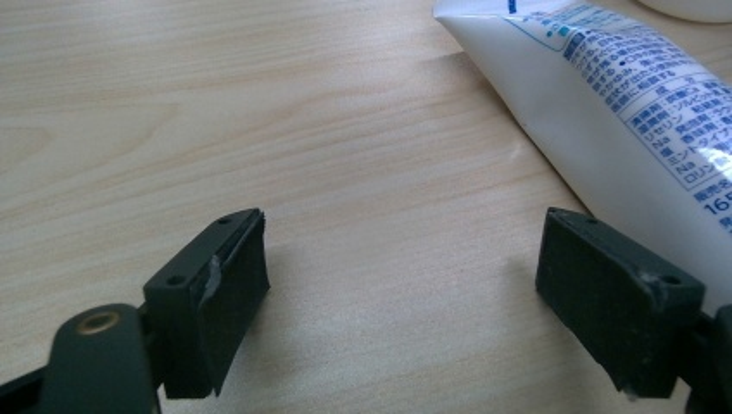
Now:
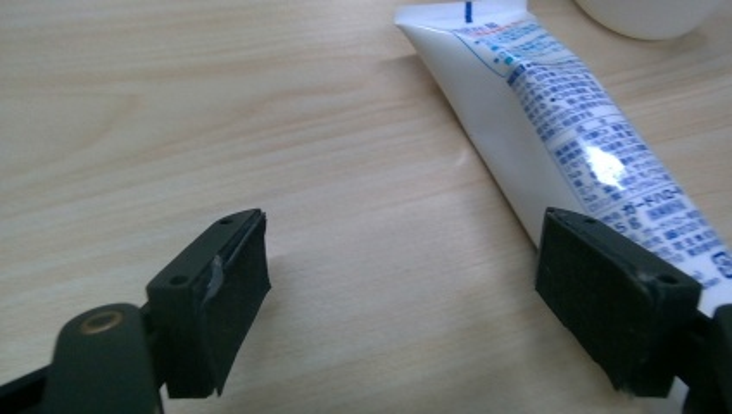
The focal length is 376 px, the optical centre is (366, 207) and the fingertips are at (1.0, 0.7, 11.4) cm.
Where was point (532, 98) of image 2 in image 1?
[596, 65]
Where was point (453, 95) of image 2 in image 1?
[501, 83]
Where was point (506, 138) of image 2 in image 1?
[567, 118]
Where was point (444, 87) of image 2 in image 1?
[490, 75]
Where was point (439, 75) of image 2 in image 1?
[484, 63]
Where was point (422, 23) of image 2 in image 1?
[463, 13]
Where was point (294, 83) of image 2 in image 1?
[333, 85]
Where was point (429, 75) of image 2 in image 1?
[475, 69]
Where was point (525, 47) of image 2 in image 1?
[581, 23]
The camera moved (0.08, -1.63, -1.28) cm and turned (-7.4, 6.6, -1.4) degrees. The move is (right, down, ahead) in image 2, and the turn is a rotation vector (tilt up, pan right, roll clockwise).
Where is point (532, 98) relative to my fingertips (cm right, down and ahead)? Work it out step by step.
In image 1: (596, 65)
Lens distortion: small
Without the rotation = (596, 65) rotated by (7.4, -6.6, 1.4) degrees = (555, 23)
Shift in y = 23 − 98 = -75 px
Pixels from centre = 23 − 207 = -184 px
Depth = (focal length × move down − pixels from centre × move ahead) / shift = (376 × (-1.63) − (-184) × (-1.28)) / (-75) = (-612.88 − 235.52) / (-75) = -848.4 / (-75) = 11.3 cm
Right of the camera = (x − centre x) × depth / focal length = (532 − 366) × 11.3 / 376 = 5.0 cm
Down from the camera = (y − centre y) × depth / focal length = (98 − 207) × 11.3 / 376 = -3.3 cm
Offset = (right, down, depth) − fingertips = (5.0, -3.3, 11.3) − (1.0, 0.7, 11.4) = (4.0, -4.0, -0.1) cm
Would closing now pinch that exact spot? no
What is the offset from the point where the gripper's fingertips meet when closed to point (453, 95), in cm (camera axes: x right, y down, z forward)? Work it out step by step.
In image 1: (501, 83)
Lens distortion: small
Without the rotation = (501, 83) rotated by (7.4, -6.6, 1.4) degrees = (463, 35)
Shift in y = 35 − 95 = -60 px
Pixels from centre = 35 − 207 = -172 px
Depth = (focal length × move down − pixels from centre × move ahead) / shift = (376 × (-1.63) − (-172) × (-1.28)) / (-60) = (-612.88 − 220.16) / (-60) = -833.04 / (-60) = 13.9 cm
Right of the camera = (x − centre x) × depth / focal length = (453 − 366) × 13.9 / 376 = 3.2 cm
Down from the camera = (y − centre y) × depth / focal length = (95 − 207) × 13.9 / 376 = -4.1 cm
Offset = (right, down, depth) − fingertips = (3.2, -4.1, 13.9) − (1.0, 0.7, 11.4) = (2.2, -4.8, 2.5) cm
Would closing now pinch that exact spot? no
